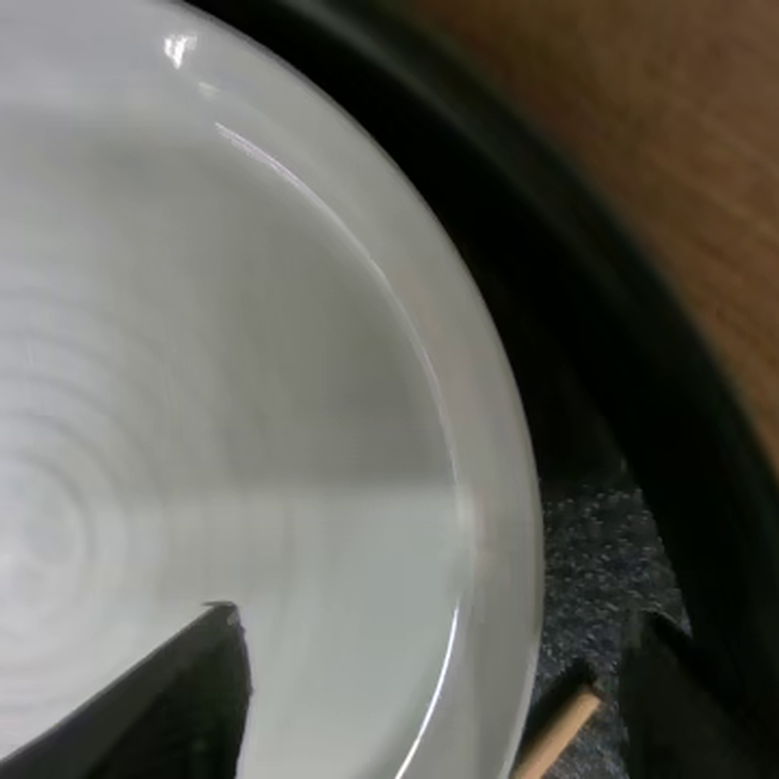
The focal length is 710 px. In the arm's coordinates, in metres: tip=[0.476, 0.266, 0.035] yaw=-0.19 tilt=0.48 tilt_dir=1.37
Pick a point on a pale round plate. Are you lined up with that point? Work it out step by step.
Pale round plate: at (133, 392)
Where the gripper would land: (431, 590)
Offset right in the picture ≈ -0.054 m
Offset up in the picture ≈ 0.034 m
Picture right, in the arm's axes = (cos(yaw), sin(yaw)) = (cos(-0.19), sin(-0.19)) = (0.982, -0.189)
Picture up, in the arm's axes = (-sin(yaw), cos(yaw)) = (0.189, 0.982)
Move = offset right × picture right + offset up × picture up = -0.054 × (0.982, -0.189) + 0.034 × (0.189, 0.982) = (-0.047, 0.044) m
Goal = tip + move = (0.476, 0.266) + (-0.047, 0.044) = (0.429, 0.310) m
Distance to move = √((-0.047)² + 0.044²) = 0.064 m
Lined up (within 0.02 m)? 0.064 ≥ 0.02, so no
